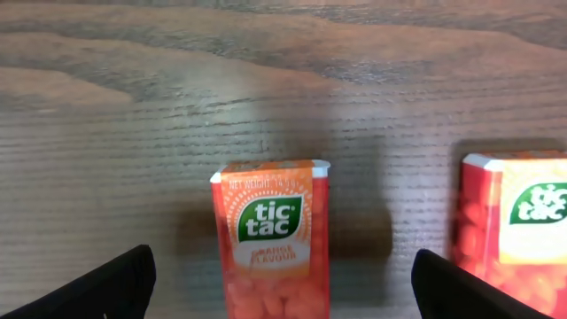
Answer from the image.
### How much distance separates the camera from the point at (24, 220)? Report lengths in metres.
0.112 m

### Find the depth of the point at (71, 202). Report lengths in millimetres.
110 mm

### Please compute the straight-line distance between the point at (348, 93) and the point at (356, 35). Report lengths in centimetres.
1.9 cm

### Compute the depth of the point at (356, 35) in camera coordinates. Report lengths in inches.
3.8 in

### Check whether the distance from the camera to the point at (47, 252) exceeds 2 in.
yep

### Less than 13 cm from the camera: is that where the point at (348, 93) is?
yep

